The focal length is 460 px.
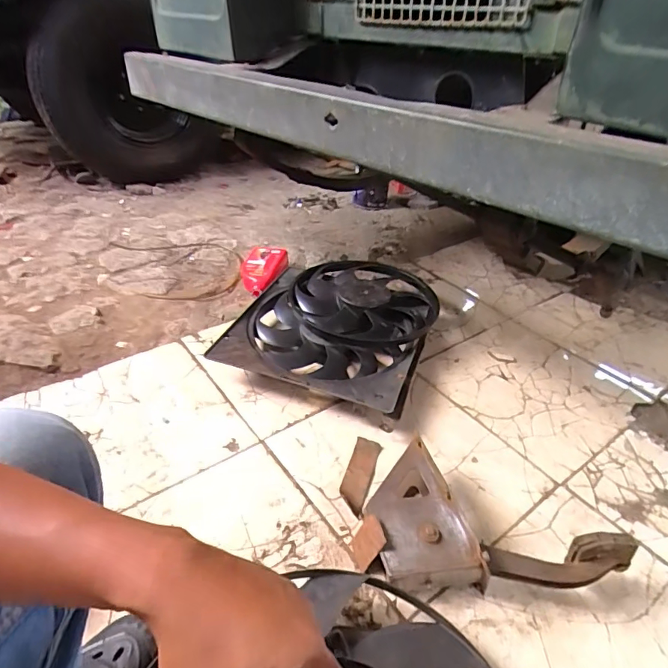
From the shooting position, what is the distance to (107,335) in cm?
106.9

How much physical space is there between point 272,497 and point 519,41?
836mm

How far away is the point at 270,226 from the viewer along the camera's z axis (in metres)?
1.660

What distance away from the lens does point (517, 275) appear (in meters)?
1.398

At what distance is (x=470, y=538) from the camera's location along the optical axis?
0.669m

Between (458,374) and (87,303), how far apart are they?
0.924 m

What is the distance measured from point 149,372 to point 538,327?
96.9 centimetres

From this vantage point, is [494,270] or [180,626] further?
[494,270]

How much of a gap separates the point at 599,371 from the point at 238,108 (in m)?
0.972

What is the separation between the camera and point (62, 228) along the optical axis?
1432 millimetres

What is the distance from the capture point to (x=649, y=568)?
2.373ft

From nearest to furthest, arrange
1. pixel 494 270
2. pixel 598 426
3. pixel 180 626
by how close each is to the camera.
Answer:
pixel 180 626 → pixel 598 426 → pixel 494 270

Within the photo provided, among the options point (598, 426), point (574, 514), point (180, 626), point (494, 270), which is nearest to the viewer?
point (180, 626)

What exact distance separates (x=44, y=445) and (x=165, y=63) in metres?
0.885

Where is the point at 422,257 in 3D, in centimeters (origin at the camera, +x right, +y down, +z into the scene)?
(28.5, -24.4, 148.8)

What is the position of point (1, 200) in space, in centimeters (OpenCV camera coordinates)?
(-110.4, -44.4, 153.6)

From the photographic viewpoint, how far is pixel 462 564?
2.117 feet

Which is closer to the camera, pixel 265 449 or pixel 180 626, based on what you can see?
pixel 180 626

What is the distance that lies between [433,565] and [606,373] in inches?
27.30

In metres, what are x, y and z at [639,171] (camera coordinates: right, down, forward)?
(0.317, -0.168, 0.480)

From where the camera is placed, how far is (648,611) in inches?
26.48

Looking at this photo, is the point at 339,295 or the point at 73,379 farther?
the point at 339,295

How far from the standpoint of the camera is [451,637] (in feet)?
1.927
